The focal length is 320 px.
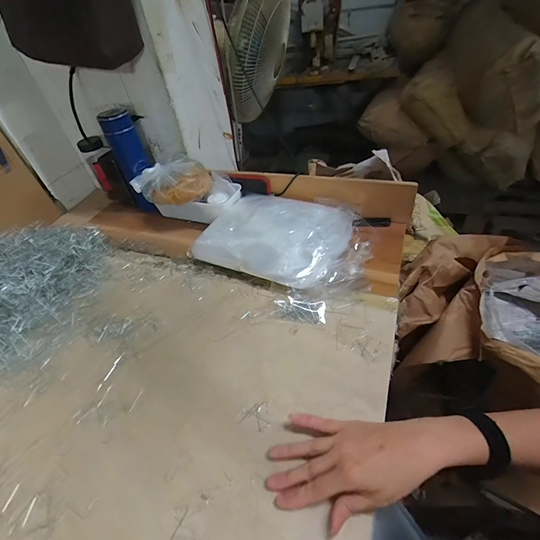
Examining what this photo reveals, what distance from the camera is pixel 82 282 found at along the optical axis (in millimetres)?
596

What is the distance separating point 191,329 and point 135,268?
0.708 feet

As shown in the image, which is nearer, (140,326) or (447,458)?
(447,458)

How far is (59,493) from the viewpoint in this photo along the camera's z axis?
360 mm

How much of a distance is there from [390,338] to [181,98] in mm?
614

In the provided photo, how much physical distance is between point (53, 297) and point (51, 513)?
0.327m

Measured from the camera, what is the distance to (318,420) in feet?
1.195

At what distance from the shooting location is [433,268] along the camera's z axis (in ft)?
1.875

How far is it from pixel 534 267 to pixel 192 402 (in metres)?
0.661

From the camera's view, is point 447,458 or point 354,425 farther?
point 354,425

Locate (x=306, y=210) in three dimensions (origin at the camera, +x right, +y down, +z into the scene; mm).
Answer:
(68, -113, 598)

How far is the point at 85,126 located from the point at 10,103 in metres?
0.136

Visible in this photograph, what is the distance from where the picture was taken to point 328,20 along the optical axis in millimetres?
1679

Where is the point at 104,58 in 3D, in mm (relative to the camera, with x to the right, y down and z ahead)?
(-278, -354, 529)

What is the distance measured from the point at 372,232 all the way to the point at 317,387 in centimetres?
32.3

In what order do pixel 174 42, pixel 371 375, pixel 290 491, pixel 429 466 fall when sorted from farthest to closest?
pixel 174 42 → pixel 371 375 → pixel 290 491 → pixel 429 466

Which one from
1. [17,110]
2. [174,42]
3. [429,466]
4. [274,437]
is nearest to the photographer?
[429,466]

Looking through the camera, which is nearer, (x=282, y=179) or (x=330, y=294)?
(x=330, y=294)

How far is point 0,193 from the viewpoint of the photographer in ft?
2.150

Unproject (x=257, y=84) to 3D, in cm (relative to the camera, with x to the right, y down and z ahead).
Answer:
(-4.0, -61.6, 104.7)

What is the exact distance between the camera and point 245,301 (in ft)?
1.766

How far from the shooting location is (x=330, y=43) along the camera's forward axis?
5.625 ft

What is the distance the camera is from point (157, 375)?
44.6cm
